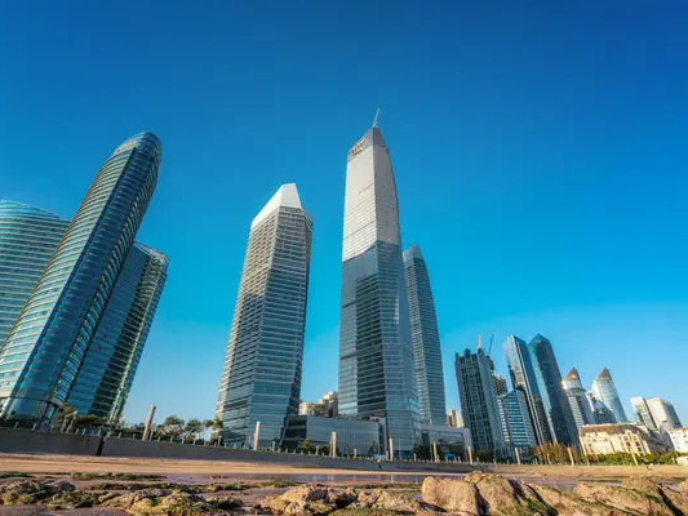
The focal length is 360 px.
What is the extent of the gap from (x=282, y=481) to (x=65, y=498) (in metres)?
20.5

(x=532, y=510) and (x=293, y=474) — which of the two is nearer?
(x=532, y=510)

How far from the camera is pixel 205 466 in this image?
1859 inches

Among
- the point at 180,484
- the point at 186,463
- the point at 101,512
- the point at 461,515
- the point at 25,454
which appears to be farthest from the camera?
the point at 186,463

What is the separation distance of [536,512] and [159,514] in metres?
14.3

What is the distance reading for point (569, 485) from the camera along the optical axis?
122 feet

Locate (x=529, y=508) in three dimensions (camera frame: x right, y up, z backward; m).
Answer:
(8.05, -10.91, -15.07)

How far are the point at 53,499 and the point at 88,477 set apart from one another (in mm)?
12463

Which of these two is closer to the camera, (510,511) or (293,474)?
(510,511)

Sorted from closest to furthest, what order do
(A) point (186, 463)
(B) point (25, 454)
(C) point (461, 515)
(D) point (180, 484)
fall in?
(C) point (461, 515) → (D) point (180, 484) → (B) point (25, 454) → (A) point (186, 463)

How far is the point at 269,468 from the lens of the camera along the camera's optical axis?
188 ft

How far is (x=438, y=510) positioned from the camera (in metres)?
15.0

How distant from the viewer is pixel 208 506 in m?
12.2

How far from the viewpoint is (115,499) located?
12.8 metres

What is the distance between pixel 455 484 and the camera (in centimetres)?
1673

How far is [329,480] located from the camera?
3767 cm

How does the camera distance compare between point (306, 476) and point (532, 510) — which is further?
point (306, 476)

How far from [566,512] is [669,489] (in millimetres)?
9248

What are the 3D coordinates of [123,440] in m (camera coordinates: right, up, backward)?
(-28.94, -24.29, -47.38)

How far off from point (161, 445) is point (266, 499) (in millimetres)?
46813

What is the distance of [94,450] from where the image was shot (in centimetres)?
4496

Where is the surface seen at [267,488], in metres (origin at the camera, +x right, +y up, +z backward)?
(-4.88, -15.03, -23.04)

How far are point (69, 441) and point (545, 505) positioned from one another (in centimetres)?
5196
